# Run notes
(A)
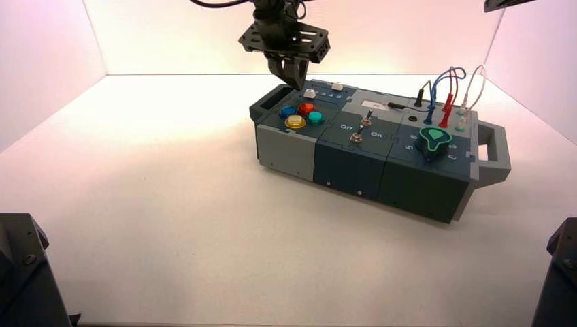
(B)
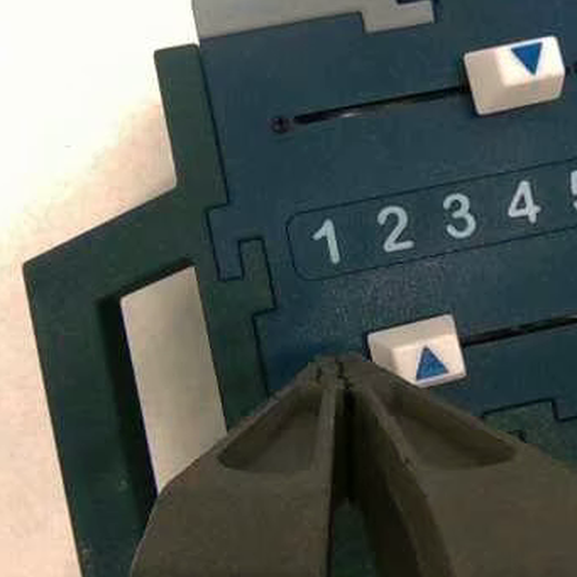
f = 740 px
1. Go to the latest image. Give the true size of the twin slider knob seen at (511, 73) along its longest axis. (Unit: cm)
2.0 centimetres.
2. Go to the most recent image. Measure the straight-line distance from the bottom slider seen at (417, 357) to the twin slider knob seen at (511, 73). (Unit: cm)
6.2 centimetres.
